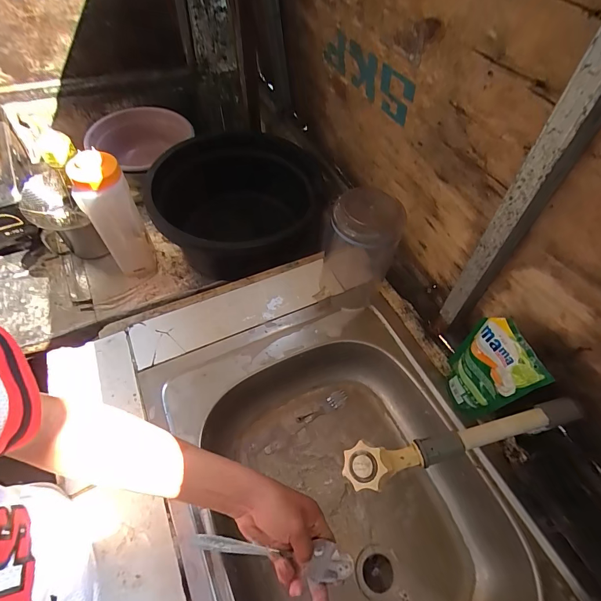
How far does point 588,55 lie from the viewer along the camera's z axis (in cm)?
26.8

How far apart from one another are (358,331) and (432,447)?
26.0 cm

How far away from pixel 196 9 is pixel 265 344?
3.896 ft

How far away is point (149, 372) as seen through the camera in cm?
56.1

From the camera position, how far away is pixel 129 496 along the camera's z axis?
461mm

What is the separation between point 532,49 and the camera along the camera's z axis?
33.1 centimetres

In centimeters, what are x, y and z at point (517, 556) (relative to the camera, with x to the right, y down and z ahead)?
(29.8, 35.1, 46.4)

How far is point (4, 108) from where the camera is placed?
1.088 meters

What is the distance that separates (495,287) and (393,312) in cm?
19.3

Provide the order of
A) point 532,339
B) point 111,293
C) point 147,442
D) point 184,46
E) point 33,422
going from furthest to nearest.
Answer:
point 184,46 → point 111,293 → point 532,339 → point 147,442 → point 33,422

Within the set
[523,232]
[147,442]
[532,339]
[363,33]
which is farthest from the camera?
[363,33]

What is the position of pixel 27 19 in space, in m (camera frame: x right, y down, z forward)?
(-0.847, -0.872, 1.050)

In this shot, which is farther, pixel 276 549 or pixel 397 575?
pixel 397 575

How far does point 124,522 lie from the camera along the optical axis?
1.461 ft

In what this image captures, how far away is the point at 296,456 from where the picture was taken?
599mm

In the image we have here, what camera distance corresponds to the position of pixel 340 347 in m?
0.607

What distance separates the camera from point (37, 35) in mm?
1083

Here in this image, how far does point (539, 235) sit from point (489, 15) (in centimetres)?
24.4

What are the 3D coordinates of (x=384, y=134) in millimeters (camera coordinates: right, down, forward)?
(153, -304, 618)

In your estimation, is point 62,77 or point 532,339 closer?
point 532,339

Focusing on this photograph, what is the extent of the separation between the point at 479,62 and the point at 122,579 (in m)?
0.743

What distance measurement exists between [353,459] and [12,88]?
59.66 inches

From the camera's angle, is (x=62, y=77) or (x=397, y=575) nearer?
(x=397, y=575)
